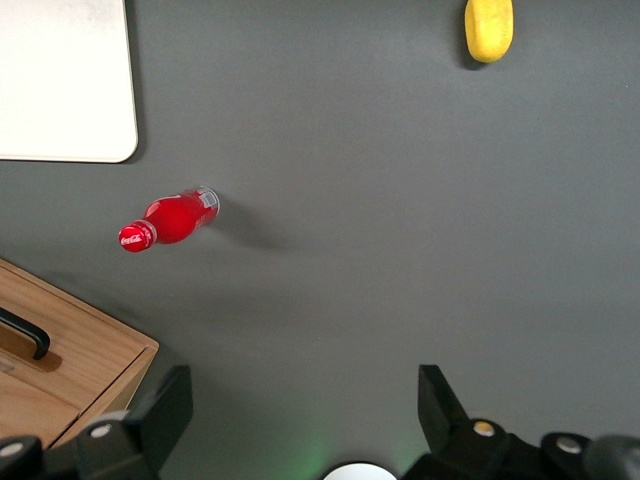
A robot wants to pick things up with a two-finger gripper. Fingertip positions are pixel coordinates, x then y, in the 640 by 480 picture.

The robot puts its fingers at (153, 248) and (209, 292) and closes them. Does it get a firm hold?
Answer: No

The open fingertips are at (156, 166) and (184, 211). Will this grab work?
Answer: No

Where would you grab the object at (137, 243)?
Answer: [[139, 206], [166, 249]]

